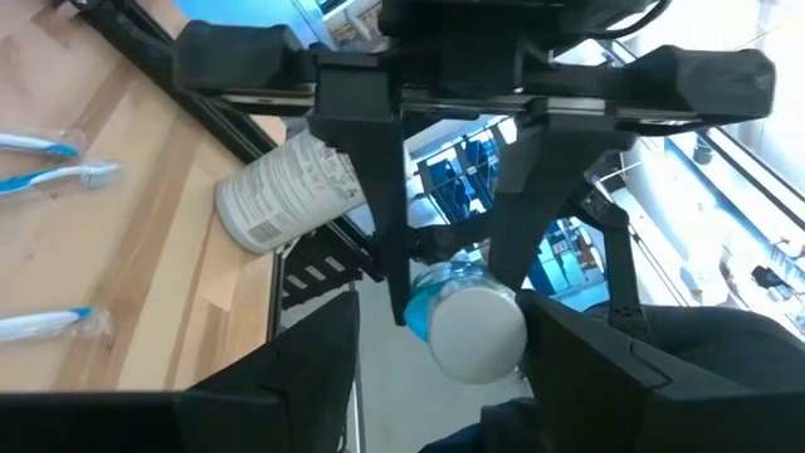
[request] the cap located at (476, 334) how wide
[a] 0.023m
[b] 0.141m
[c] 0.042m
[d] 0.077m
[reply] a
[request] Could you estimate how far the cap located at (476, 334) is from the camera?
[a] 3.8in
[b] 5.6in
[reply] a
